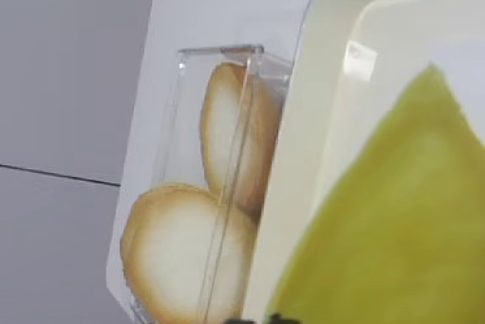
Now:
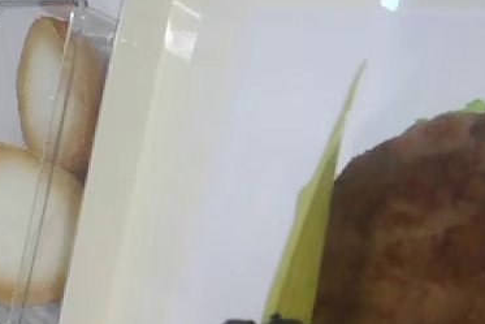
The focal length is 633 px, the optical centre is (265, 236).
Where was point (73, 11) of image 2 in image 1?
[250, 57]
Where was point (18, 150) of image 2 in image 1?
[199, 191]
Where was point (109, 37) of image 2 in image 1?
[285, 78]
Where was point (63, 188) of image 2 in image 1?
[238, 228]
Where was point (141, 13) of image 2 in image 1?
[316, 54]
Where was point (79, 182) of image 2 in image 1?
[254, 222]
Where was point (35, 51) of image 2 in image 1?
[216, 95]
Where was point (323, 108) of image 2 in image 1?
out of view
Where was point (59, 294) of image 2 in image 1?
out of view
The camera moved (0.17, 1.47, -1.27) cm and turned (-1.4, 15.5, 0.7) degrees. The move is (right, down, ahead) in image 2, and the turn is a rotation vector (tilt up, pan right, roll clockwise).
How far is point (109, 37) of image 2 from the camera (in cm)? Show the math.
In image 1: (285, 78)
Lens distortion: small
With the camera's turn undone = (285, 78) rotated by (1.4, -15.5, -0.7) degrees = (108, 57)
Disparity in y = 57 - 37 = 20 px
Pixels from centre = 57 - 236 = -179 px
Depth = (focal length · move down - pixels from centre · move ahead) / disparity = (633 · 1.47 - (-179) · (-1.27)) / 20 = (930.51 - 227.33) / 20 = 703.18 / 20 = 35.2 cm
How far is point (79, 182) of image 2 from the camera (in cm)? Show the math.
In image 1: (254, 222)
Lens distortion: small
With the camera's turn undone = (254, 222) rotated by (1.4, -15.5, -0.7) degrees = (77, 207)
Disparity in y = 207 - 182 = 25 px
Pixels from centre = 207 - 236 = -29 px
Depth = (focal length · move down - pixels from centre · move ahead) / disparity = (633 · 1.47 - (-29) · (-1.27)) / 25 = (930.51 - 36.83) / 25 = 893.68 / 25 = 35.7 cm
